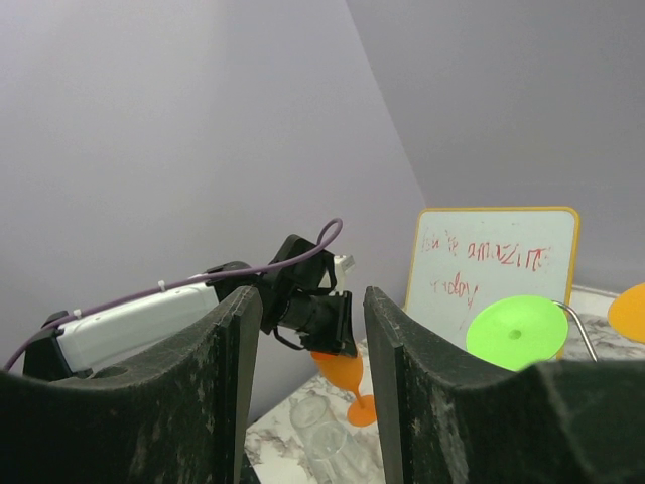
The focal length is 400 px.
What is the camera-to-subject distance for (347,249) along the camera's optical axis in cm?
97.1

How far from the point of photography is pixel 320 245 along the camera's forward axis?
0.542 metres

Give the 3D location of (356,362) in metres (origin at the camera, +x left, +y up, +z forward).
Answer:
(-0.053, -0.204, 0.687)

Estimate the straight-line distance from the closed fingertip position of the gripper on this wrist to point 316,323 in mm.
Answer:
442

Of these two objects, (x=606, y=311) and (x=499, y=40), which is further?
(x=606, y=311)

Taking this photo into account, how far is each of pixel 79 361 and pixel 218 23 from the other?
65.7cm

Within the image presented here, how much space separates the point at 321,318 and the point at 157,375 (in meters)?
0.523

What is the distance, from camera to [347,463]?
1.885 ft

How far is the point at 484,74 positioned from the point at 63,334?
77.3 cm

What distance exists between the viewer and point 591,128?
0.627 metres

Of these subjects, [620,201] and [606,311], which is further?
[606,311]

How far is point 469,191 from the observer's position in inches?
36.16

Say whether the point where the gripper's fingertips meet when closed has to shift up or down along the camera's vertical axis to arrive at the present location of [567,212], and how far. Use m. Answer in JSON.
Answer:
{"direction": "up", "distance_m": 0.071}

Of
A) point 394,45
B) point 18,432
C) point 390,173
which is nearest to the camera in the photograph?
point 18,432

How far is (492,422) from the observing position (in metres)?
0.042

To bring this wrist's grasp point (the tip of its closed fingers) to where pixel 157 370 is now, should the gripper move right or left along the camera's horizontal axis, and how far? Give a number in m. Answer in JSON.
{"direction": "left", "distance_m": 0.025}

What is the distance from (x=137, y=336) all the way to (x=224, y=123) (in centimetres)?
48.2

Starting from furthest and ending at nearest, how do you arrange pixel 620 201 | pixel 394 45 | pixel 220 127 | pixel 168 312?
pixel 394 45 > pixel 220 127 > pixel 620 201 > pixel 168 312

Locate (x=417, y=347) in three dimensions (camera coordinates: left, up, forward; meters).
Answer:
(-0.020, -0.022, 0.086)

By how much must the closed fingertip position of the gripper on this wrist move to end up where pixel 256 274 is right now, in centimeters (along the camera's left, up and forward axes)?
(8.4, -1.9, 36.4)

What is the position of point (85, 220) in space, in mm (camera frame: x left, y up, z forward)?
(428, 44, 697)

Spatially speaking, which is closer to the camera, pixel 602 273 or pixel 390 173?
pixel 602 273

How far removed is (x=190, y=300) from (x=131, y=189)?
1.184ft

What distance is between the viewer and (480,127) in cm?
79.5

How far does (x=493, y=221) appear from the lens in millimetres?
726

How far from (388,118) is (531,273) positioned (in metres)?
0.531

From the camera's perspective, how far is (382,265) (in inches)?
40.52
